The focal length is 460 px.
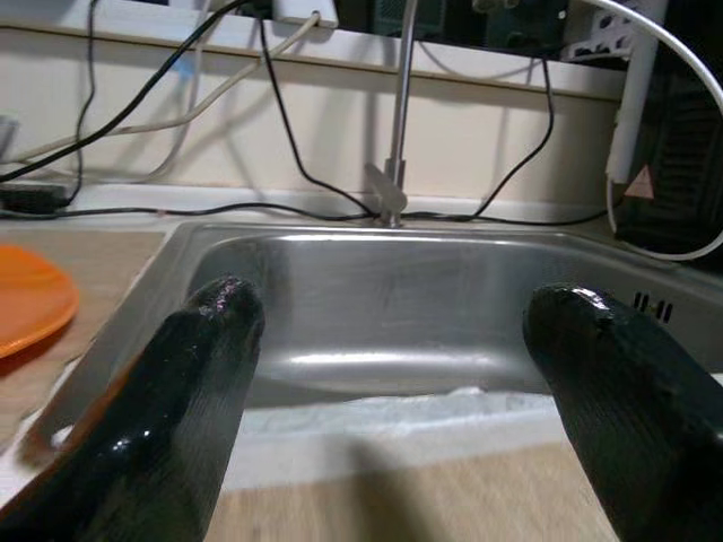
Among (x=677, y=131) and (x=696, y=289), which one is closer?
(x=696, y=289)

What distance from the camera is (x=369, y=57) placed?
0.586m

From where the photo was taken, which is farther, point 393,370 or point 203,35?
point 393,370

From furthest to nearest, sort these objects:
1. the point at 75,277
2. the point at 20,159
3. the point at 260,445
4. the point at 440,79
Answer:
the point at 440,79 > the point at 20,159 > the point at 75,277 > the point at 260,445

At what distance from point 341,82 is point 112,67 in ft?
0.920

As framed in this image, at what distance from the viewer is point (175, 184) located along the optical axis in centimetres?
59.8

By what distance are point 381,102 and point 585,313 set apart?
60.5 cm

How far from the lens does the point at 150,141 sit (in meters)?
0.570

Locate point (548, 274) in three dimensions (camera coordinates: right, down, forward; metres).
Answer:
(0.247, 0.013, 0.603)

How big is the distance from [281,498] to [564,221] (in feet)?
2.363

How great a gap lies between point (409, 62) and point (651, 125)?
0.323 metres

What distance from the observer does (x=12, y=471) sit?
0.145 meters

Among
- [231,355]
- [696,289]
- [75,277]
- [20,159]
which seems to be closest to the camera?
[231,355]

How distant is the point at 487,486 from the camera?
148 mm

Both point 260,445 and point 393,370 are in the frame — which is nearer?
point 260,445

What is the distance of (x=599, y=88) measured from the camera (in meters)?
0.691

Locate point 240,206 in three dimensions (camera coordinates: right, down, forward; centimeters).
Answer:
(-16.7, -8.0, 61.0)

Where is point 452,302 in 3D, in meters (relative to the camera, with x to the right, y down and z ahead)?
(0.122, 0.051, 0.624)

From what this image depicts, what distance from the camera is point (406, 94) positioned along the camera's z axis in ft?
1.888

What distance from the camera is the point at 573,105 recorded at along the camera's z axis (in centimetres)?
70.8

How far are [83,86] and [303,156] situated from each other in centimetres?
27.4

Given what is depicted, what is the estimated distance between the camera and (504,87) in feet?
2.189

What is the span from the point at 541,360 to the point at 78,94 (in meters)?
0.616
